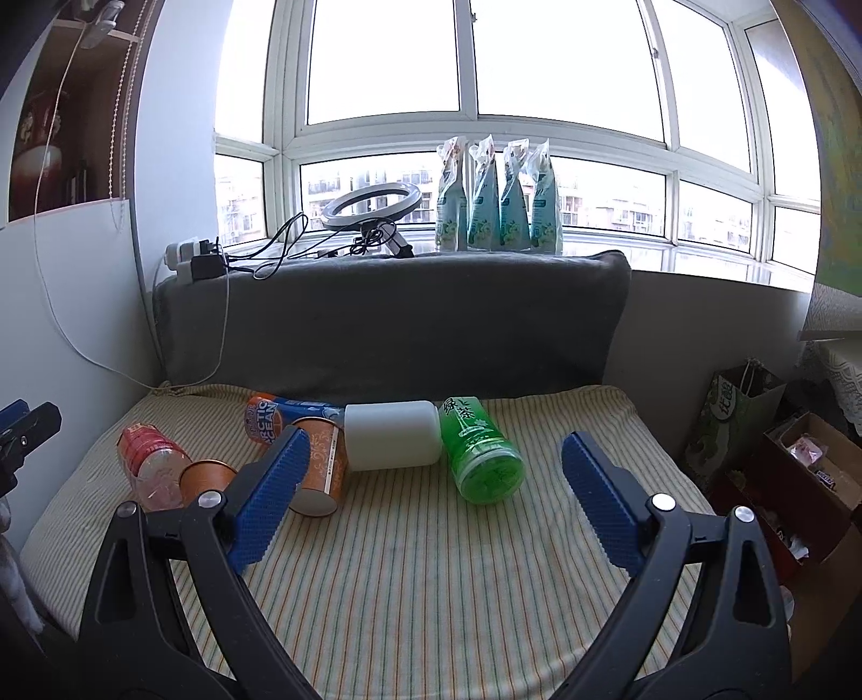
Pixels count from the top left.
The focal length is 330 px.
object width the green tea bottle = 2.3 inches
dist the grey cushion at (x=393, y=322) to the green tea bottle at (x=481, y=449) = 9.9 inches
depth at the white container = 12.6 inches
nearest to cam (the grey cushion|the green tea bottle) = the green tea bottle
